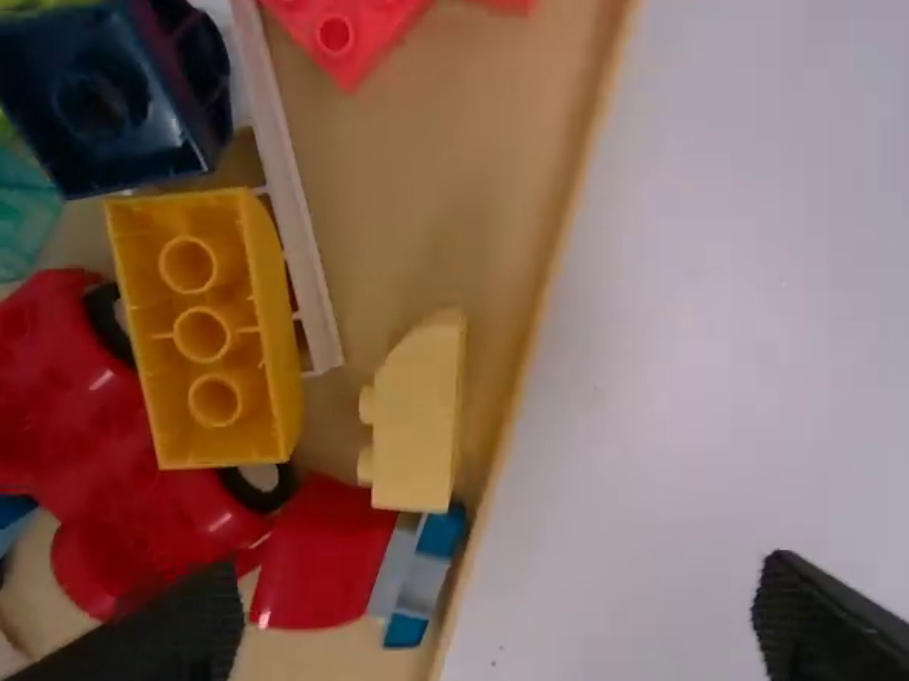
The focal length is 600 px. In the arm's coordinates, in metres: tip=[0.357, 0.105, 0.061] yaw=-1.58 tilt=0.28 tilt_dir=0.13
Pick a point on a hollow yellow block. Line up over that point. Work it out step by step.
Hollow yellow block: at (197, 256)
Where the gripper would land: (510, 436)
Offset right in the picture ≈ -0.073 m
Offset up in the picture ≈ 0.052 m
Picture right, in the arm's axes = (cos(yaw), sin(yaw)) = (cos(-1.58), sin(-1.58)) = (-0.009, -1.000)
Picture up, in the arm's axes = (-sin(yaw), cos(yaw)) = (1.000, -0.009)
Move = offset right * picture right + offset up * picture up = -0.073 * (-0.009, -1.000) + 0.052 * (1.000, -0.009) = (0.053, 0.073) m
New position = tip + move = (0.357, 0.105) + (0.053, 0.073) = (0.410, 0.178) m
Length of the move = sqrt(0.053^2 + 0.073^2) = 0.090 m
Lined up before moving (within 0.02 m)? 0.090 >= 0.02, so no
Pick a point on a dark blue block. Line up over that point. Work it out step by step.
Dark blue block: at (111, 87)
Where the gripper would land: (510, 436)
Offset right in the picture ≈ -0.074 m
Offset up in the picture ≈ 0.083 m
Picture right, in the arm's axes = (cos(yaw), sin(yaw)) = (cos(-1.58), sin(-1.58)) = (-0.009, -1.000)
Picture up, in the arm's axes = (-sin(yaw), cos(yaw)) = (1.000, -0.009)
Move = offset right * picture right + offset up * picture up = -0.074 * (-0.009, -1.000) + 0.083 * (1.000, -0.009) = (0.084, 0.073) m
New position = tip + move = (0.357, 0.105) + (0.084, 0.073) = (0.441, 0.178) m
Length of the move = sqrt(0.084^2 + 0.073^2) = 0.111 m
Lined up before moving (within 0.02 m)? 0.111 >= 0.02, so no
